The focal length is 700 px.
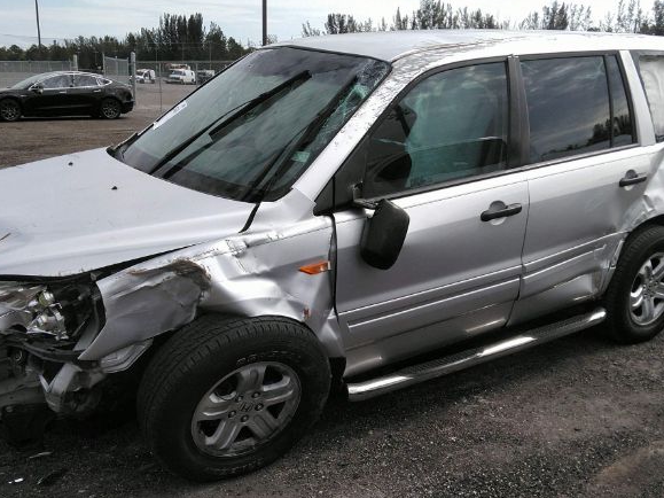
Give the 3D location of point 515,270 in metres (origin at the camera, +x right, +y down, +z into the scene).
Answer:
(0.97, 0.11, 3.67)

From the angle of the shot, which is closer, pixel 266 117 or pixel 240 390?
pixel 240 390

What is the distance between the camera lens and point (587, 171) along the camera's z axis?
3879mm

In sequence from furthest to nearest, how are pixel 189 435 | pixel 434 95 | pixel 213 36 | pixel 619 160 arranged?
pixel 213 36 > pixel 619 160 > pixel 434 95 > pixel 189 435

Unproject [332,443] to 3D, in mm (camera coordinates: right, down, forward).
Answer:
(0, 953, 3375)

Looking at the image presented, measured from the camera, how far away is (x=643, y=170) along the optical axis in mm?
4152

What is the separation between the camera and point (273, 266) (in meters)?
2.92

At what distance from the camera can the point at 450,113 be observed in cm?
346

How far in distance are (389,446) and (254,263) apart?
1.18 metres

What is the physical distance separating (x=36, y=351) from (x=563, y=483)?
2322 mm

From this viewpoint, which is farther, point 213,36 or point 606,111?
point 213,36

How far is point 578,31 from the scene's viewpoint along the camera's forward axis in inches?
171

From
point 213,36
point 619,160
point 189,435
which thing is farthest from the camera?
point 213,36

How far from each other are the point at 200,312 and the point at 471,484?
4.66 ft

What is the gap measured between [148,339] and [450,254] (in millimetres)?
1481

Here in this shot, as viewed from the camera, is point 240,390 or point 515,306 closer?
point 240,390

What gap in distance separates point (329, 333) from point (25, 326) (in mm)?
1268

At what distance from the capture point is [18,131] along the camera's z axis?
17309mm

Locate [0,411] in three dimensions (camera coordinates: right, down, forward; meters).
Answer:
(-1.32, 0.65, 2.74)

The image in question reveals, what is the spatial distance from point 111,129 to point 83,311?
16.8 metres

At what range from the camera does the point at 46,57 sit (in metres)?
63.5

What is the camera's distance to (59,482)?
9.90ft

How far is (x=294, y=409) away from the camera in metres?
3.09
